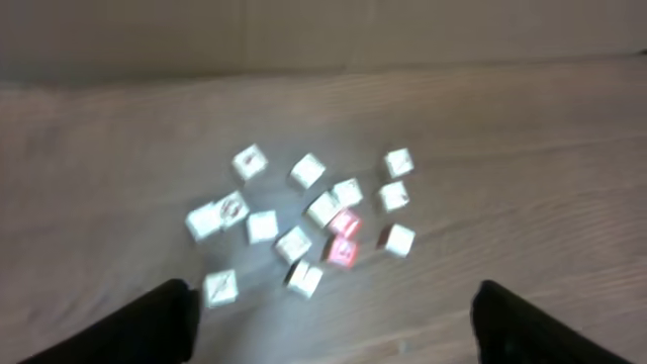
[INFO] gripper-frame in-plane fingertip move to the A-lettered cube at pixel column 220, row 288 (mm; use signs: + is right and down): -112, 187
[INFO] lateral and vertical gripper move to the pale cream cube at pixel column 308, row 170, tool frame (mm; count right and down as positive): -20, 95
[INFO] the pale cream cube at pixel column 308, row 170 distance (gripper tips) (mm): 322
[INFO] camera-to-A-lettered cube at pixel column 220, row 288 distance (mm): 355
